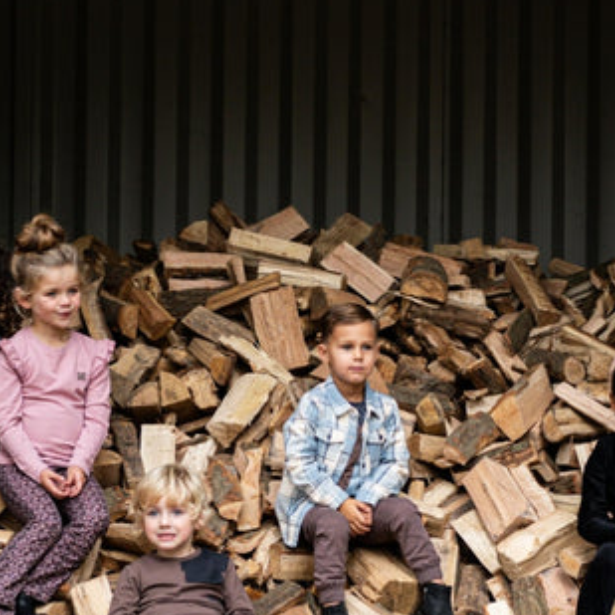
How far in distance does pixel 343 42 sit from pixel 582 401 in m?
3.04

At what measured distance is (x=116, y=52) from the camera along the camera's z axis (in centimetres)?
927

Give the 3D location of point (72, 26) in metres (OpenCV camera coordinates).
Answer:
(-1.31, -1.56, 9.30)

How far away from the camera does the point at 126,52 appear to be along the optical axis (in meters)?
9.27

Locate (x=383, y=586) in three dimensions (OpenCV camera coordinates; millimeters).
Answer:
(275, 1015, 6131)

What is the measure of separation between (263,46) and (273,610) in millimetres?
4097

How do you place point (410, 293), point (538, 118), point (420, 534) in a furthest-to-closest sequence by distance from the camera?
point (538, 118) > point (410, 293) > point (420, 534)

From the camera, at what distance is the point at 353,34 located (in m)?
9.23

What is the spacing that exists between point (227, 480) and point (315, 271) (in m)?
1.42

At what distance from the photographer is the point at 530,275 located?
797 cm

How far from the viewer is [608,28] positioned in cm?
913

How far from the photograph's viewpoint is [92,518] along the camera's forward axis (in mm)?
6270

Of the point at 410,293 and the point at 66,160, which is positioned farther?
the point at 66,160

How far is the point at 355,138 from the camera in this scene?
9278mm

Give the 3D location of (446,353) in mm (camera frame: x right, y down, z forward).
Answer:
(609, 200, 7359)

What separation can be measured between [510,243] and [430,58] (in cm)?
140

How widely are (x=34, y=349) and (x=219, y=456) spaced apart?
0.87 meters

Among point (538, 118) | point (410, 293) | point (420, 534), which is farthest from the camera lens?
point (538, 118)

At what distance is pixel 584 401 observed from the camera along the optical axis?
7.02 metres

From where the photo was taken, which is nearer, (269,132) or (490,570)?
(490,570)

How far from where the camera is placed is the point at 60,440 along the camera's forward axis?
6403mm

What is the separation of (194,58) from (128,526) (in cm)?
362

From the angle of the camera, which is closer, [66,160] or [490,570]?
[490,570]
